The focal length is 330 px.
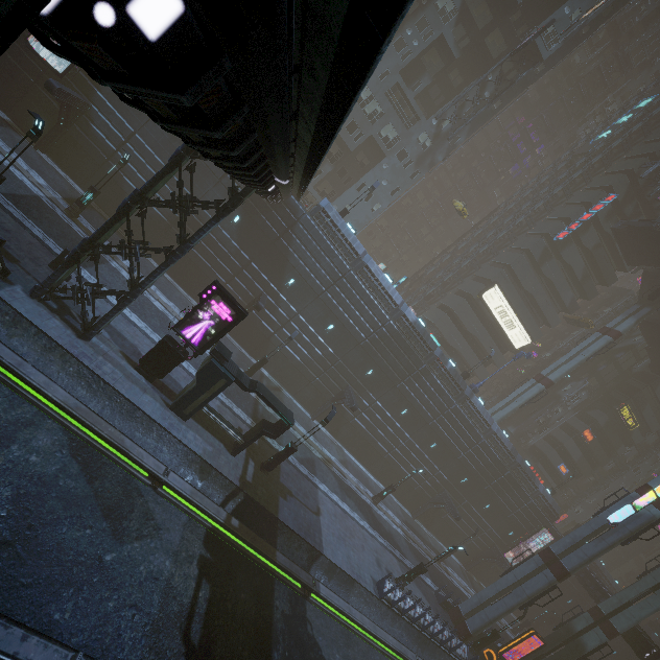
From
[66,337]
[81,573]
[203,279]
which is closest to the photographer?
[81,573]

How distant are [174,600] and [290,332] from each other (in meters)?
20.6

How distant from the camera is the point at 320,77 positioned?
410 cm

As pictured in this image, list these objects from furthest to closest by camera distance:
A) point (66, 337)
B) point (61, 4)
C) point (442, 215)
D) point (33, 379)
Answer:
point (442, 215), point (66, 337), point (33, 379), point (61, 4)

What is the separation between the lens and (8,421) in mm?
11482

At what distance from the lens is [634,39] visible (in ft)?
200

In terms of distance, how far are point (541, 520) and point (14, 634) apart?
5048cm

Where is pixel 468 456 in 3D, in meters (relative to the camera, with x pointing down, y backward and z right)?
(14.06, -37.10, 15.36)

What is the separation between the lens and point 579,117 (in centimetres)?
6416

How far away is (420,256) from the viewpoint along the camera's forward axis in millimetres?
69132

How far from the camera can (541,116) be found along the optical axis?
6211 centimetres

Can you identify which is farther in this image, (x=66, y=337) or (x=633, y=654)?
(x=633, y=654)

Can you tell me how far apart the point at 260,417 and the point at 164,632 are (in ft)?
44.9

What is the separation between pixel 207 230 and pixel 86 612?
1350 cm

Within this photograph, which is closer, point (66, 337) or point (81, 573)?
point (81, 573)

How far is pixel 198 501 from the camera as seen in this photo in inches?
589

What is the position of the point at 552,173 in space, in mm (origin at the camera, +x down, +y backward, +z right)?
(-23281, -49726, 33249)

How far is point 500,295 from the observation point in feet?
141

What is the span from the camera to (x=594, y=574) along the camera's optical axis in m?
40.7

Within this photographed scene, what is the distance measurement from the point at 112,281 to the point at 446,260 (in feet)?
164

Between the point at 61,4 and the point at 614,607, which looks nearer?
the point at 61,4

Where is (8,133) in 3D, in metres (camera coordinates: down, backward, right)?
(-12.87, -21.81, -20.98)

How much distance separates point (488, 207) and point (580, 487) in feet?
181
